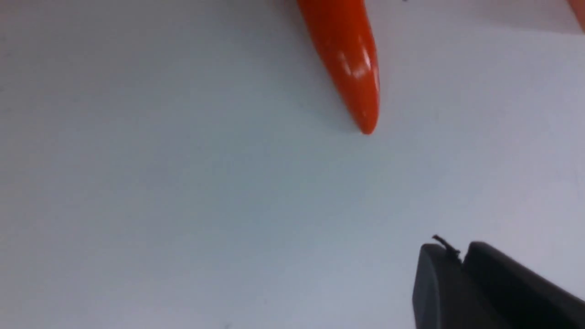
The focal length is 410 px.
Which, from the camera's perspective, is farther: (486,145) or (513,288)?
(486,145)

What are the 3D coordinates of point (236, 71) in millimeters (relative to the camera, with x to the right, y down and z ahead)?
(-31, -52, 218)

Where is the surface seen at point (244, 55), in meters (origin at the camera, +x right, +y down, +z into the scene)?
(-0.027, -0.060, 0.218)

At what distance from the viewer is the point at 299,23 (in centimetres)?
21.7

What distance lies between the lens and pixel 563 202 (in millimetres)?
250

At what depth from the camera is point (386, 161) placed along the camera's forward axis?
23.4 centimetres

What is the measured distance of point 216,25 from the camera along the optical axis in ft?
0.702

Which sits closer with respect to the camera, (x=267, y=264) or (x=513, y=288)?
(x=513, y=288)

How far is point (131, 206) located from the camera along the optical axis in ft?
0.727

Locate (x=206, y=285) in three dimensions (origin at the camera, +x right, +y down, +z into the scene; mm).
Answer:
(-50, 65, 232)

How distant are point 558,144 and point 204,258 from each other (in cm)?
21.6

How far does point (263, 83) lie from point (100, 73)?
0.271ft

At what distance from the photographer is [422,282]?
11.2 cm

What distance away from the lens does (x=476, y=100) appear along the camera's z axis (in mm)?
235

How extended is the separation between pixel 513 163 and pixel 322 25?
0.144 metres

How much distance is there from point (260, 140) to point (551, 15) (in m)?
0.175

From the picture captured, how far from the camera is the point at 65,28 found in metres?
0.206

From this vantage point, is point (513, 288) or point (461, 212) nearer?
point (513, 288)

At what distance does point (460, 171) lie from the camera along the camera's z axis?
240 mm

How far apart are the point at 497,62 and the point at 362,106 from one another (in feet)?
0.307

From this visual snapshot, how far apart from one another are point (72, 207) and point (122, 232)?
28 mm
